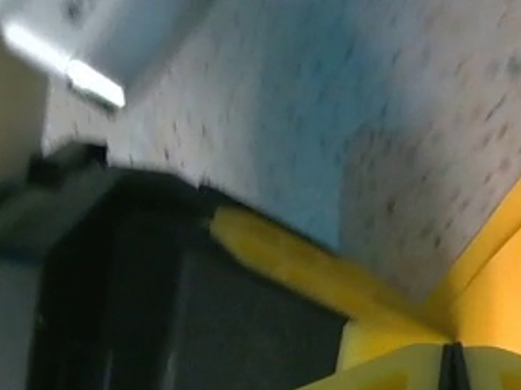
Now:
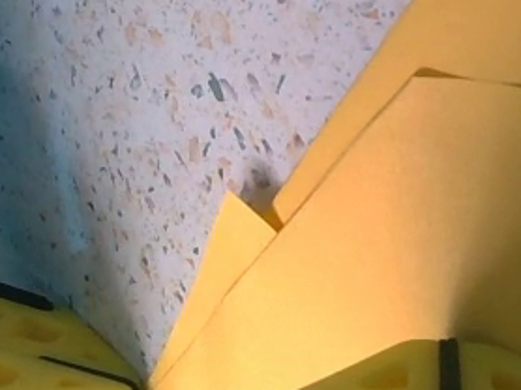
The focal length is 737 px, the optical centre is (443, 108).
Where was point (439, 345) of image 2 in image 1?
on the gripper
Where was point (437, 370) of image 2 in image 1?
on the gripper
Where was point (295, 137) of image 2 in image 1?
out of view
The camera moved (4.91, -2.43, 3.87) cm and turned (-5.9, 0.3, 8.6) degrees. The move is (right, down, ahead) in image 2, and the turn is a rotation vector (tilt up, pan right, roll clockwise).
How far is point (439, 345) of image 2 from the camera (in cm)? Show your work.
Match in image 1: it moves with the camera, so can't triangulate
Depth by eye ≈ 8.7 cm
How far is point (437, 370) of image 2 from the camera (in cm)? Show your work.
Match in image 1: it moves with the camera, so can't triangulate
Depth by eye ≈ 8.0 cm
